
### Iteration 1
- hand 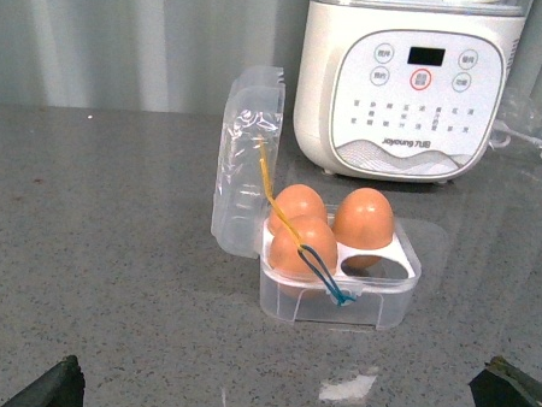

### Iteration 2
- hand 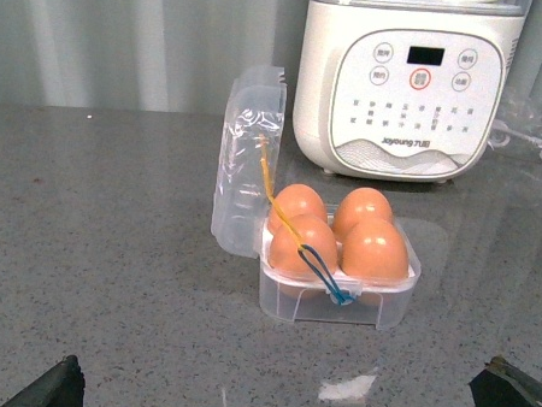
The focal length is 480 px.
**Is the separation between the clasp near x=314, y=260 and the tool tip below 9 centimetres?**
no

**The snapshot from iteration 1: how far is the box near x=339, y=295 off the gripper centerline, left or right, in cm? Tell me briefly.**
My estimate is 5.2 centimetres right.

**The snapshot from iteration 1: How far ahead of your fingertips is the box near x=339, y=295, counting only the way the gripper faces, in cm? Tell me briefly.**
16.1 centimetres or so.

